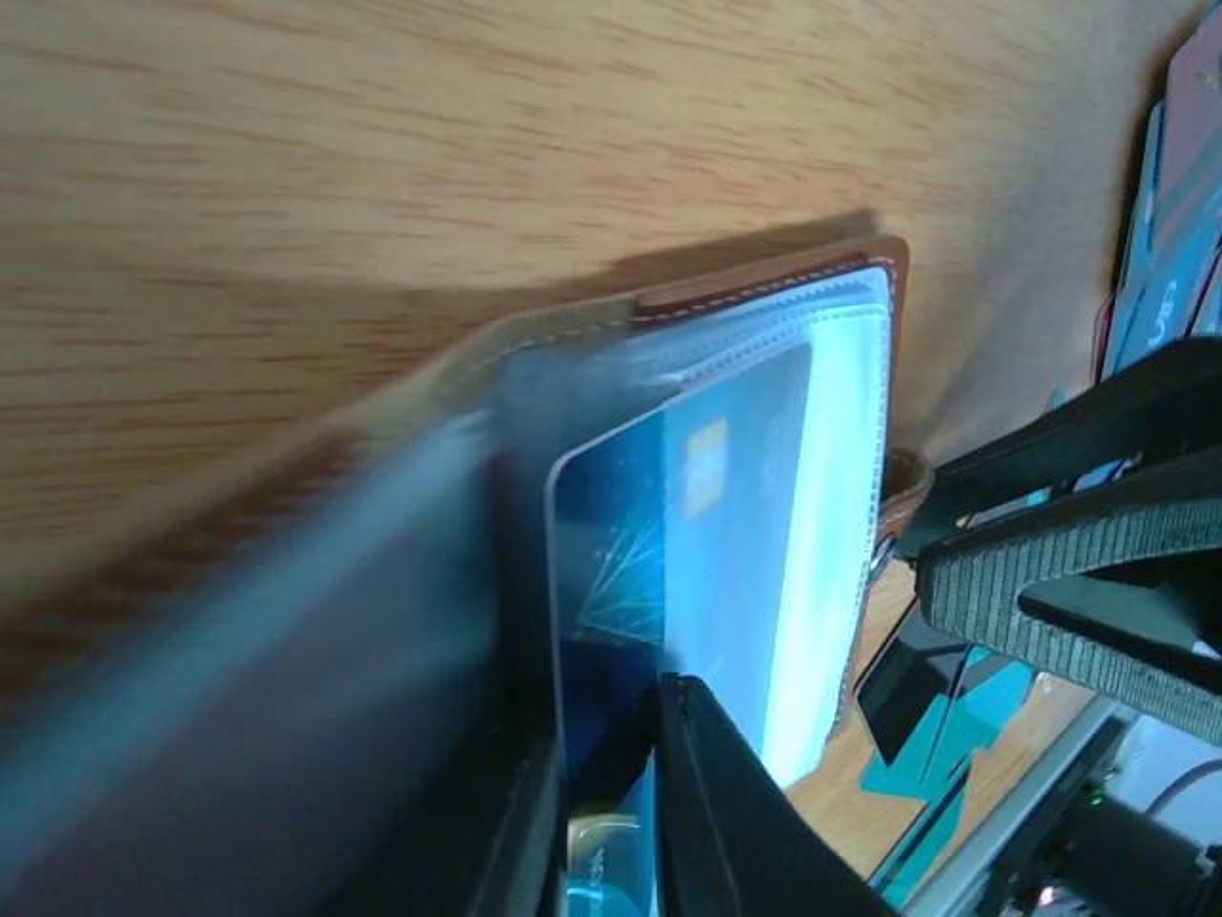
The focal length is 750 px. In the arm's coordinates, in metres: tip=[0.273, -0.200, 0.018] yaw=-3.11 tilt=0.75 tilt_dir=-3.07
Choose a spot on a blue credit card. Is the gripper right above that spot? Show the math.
Blue credit card: pixel (650, 516)
Where the gripper would land: (610, 717)
Error right in the image ≈ 0.005 m
Error up in the image ≈ 0.028 m
Image right, in the arm's axes = (cos(yaw), sin(yaw)) = (cos(-3.11), sin(-3.11)) = (-1.000, -0.032)
Image up, in the arm's axes = (-sin(yaw), cos(yaw)) = (0.032, -1.000)
Move = error right * image right + error up * image up = 0.005 * (-1.000, -0.032) + 0.028 * (0.032, -1.000) = (-0.004, -0.028) m
Goal = tip + move = (0.273, -0.200) + (-0.004, -0.028) = (0.269, -0.228) m
Length of the move = sqrt((-0.004)^2 + (-0.028)^2) = 0.028 m
Lined up (within 0.02 m)? 0.028 >= 0.02, so no
